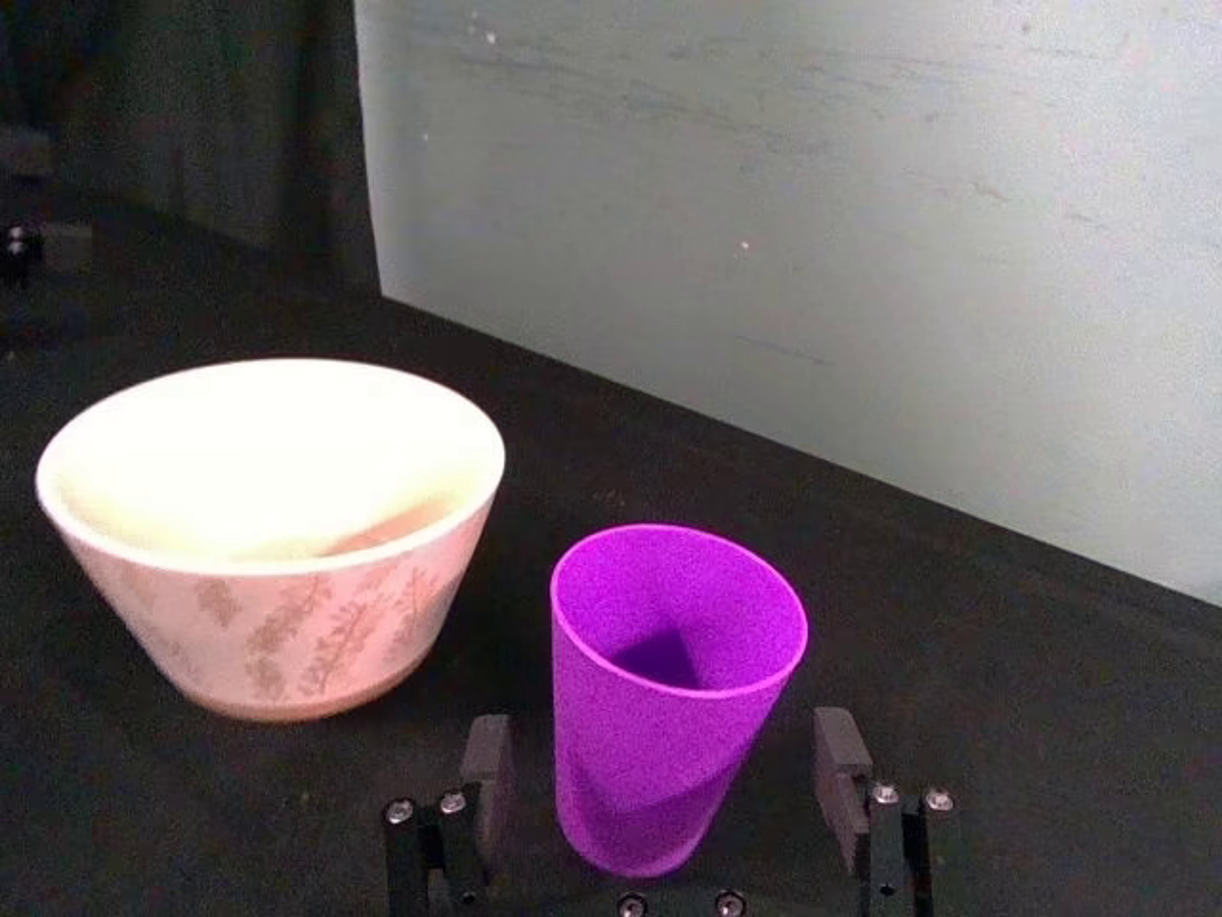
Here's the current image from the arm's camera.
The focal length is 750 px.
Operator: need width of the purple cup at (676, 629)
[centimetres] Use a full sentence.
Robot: The width across the purple cup at (676, 629) works out to 5.4 cm.
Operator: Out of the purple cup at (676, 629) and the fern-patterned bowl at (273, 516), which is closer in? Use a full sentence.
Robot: In the comparison between the purple cup at (676, 629) and the fern-patterned bowl at (273, 516), the closer to the camera is the purple cup.
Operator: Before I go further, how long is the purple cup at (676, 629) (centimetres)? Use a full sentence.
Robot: The estimated length of the purple cup at (676, 629) is 9.3 cm.
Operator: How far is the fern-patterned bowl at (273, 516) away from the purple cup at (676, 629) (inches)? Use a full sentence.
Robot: distance from the fern-patterned bowl at (273, 516) to the purple cup at (676, 629) is roughly 6.7 in
